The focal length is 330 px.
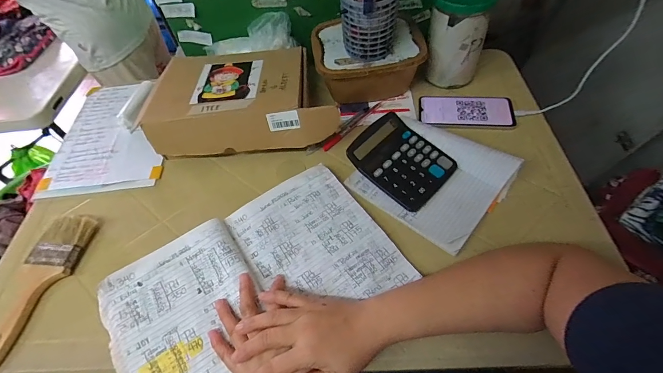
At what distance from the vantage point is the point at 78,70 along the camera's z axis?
1.06 meters

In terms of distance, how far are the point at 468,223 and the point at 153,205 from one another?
49.1 centimetres

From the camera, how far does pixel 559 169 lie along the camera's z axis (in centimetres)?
50.9

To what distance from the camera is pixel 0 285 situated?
1.550 ft

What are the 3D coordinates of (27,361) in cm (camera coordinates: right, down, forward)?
(-38.6, 22.2, 42.0)

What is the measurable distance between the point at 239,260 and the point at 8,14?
1524mm

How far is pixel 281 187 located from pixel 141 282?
23.4 centimetres

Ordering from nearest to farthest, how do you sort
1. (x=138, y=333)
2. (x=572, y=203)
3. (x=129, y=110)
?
(x=138, y=333) < (x=572, y=203) < (x=129, y=110)

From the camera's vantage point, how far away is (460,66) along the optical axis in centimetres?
58.5

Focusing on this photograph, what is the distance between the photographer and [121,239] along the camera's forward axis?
511 mm

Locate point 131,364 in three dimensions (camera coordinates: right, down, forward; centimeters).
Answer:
(-24.5, 21.8, 40.5)

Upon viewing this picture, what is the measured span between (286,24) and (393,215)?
0.43 metres

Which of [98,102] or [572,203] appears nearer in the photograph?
[572,203]

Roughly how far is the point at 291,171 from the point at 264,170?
0.05 meters

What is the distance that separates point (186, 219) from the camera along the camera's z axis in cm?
52.5

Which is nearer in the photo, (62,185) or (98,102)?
(62,185)

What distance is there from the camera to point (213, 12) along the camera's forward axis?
663 millimetres

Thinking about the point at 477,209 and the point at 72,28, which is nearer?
the point at 477,209

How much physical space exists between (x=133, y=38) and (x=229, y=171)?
77.9 cm

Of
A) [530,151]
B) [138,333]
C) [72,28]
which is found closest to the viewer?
[138,333]

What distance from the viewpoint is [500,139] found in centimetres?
56.7

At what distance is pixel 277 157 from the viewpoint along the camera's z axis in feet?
1.92

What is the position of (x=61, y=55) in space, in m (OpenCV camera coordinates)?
(-0.923, -0.449, 1.131)
